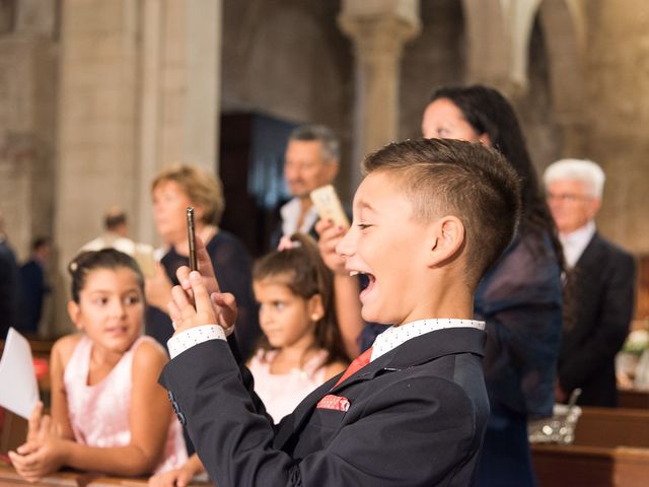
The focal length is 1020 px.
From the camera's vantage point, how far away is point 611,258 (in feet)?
14.8

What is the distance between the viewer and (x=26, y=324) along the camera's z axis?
32.6 feet

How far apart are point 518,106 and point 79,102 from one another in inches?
472

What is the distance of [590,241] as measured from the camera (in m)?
4.61

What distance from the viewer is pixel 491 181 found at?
166 centimetres

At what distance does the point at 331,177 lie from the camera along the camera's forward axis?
4664 mm

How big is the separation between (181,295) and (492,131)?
1302 millimetres

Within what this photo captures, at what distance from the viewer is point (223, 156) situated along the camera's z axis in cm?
1427

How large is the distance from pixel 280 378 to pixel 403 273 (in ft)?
5.85

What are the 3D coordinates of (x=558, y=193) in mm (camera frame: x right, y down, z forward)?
(1100, -236, 4820)

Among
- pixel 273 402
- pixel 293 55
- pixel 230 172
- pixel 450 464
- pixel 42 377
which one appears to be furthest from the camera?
pixel 293 55

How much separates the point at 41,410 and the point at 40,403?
0.03 m

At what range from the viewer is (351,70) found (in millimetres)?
18734

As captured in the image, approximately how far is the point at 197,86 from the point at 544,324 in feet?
17.9

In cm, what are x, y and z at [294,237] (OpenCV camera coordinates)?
(-11, -2, 360)

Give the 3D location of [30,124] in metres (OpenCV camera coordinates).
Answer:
(-3.08, -1.25, 10.73)

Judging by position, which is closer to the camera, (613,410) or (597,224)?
(613,410)

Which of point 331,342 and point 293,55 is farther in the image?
point 293,55

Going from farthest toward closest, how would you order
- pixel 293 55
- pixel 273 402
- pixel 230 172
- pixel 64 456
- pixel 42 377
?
pixel 293 55
pixel 230 172
pixel 42 377
pixel 273 402
pixel 64 456

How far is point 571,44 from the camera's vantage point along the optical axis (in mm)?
17188

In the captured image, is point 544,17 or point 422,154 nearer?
point 422,154

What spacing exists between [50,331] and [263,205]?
4.17m

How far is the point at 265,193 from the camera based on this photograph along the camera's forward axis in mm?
14453
